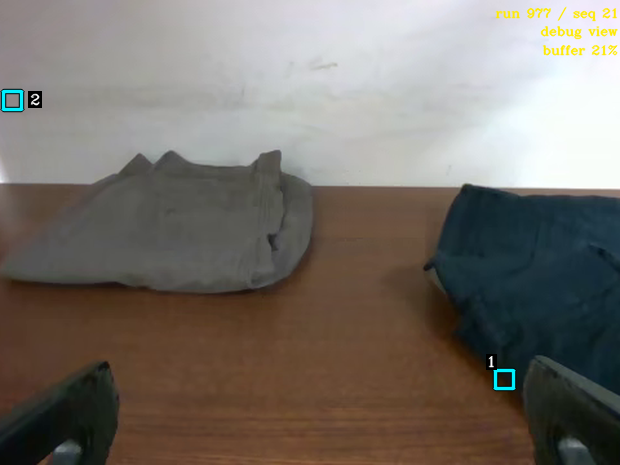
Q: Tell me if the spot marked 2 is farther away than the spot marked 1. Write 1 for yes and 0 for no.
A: 1
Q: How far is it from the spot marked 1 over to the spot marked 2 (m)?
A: 0.707 m
